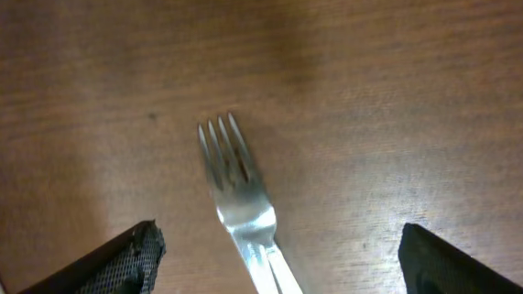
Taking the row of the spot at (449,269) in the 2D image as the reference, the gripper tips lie above it.
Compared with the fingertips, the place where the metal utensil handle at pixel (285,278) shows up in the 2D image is lower.
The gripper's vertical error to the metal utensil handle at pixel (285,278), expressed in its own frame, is 0.081 meters down.
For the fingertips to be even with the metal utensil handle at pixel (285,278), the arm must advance 0.049 meters.
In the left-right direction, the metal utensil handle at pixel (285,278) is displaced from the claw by 0.004 meters right.
